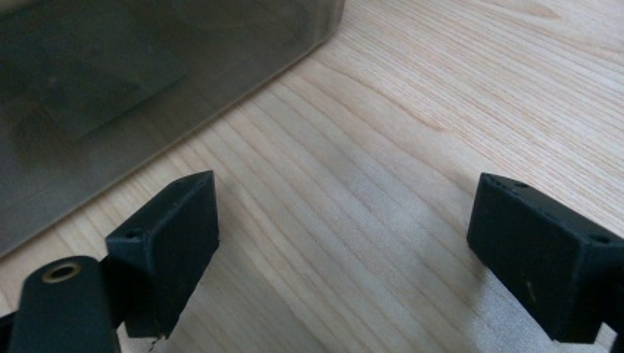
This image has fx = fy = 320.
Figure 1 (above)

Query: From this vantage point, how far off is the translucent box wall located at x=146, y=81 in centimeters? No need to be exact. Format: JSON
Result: {"estimate_cm": 9}
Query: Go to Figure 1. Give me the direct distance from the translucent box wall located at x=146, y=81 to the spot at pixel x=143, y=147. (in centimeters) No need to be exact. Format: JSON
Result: {"estimate_cm": 3}
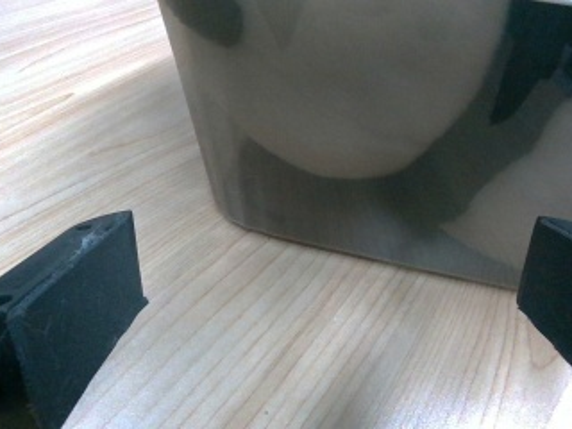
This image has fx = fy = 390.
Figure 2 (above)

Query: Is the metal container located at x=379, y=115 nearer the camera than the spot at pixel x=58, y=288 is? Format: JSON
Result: {"estimate": false}
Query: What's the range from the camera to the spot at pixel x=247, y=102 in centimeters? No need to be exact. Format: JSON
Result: {"estimate_cm": 12}
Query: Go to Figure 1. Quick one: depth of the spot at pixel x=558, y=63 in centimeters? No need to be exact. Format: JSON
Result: {"estimate_cm": 14}
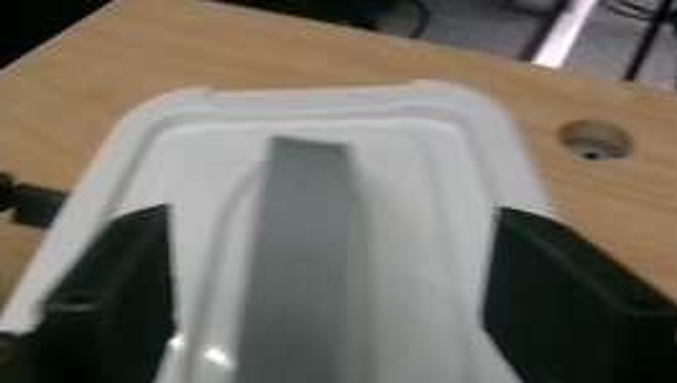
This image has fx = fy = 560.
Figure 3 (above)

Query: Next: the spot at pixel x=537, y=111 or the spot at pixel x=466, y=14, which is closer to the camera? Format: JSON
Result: {"estimate": "spot at pixel x=537, y=111"}
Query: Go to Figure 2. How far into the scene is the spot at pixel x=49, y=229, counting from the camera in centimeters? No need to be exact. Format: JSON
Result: {"estimate_cm": 18}
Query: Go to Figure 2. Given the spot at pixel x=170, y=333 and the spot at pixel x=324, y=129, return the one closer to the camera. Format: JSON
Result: {"estimate": "spot at pixel x=324, y=129"}
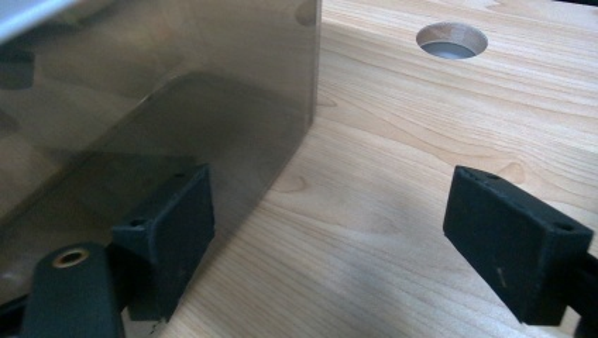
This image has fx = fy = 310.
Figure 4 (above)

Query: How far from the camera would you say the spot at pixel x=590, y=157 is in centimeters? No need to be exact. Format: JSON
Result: {"estimate_cm": 16}
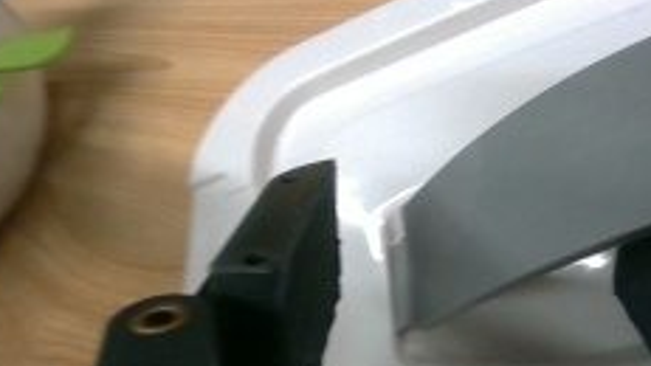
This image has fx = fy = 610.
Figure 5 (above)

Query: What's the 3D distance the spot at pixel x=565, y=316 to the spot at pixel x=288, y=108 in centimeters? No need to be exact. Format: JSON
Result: {"estimate_cm": 10}
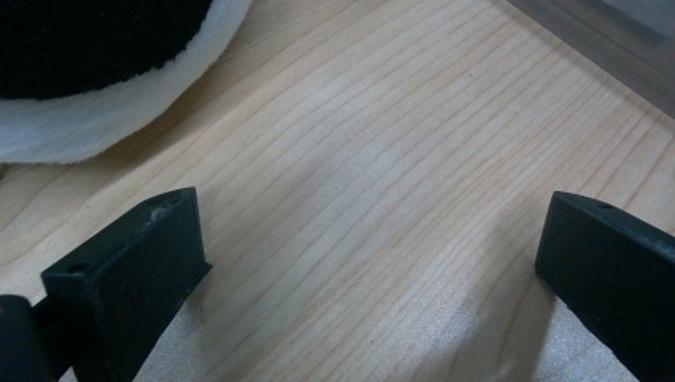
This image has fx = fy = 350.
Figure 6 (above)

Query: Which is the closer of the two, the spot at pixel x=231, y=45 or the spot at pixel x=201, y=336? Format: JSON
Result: {"estimate": "spot at pixel x=201, y=336"}
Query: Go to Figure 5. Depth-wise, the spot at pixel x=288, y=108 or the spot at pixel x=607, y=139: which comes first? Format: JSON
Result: {"estimate": "spot at pixel x=607, y=139"}
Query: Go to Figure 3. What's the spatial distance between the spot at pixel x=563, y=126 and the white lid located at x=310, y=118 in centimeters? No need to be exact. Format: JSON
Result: {"estimate_cm": 26}
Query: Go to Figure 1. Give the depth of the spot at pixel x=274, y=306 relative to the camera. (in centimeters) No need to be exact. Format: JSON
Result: {"estimate_cm": 9}
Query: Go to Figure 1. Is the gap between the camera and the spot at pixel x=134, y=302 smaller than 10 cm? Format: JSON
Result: {"estimate": true}
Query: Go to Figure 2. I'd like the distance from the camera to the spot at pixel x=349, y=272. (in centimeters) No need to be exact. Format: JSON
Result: {"estimate_cm": 17}
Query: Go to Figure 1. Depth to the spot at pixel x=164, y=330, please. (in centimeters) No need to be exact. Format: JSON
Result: {"estimate_cm": 7}
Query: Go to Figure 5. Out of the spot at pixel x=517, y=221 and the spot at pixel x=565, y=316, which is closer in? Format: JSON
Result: {"estimate": "spot at pixel x=517, y=221"}
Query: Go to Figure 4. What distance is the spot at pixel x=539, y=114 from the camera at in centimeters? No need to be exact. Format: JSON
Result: {"estimate_cm": 18}
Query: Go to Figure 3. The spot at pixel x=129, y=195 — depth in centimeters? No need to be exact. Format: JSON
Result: {"estimate_cm": 24}
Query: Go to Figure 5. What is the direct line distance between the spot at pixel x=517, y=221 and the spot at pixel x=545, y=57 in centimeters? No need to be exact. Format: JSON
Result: {"estimate_cm": 8}
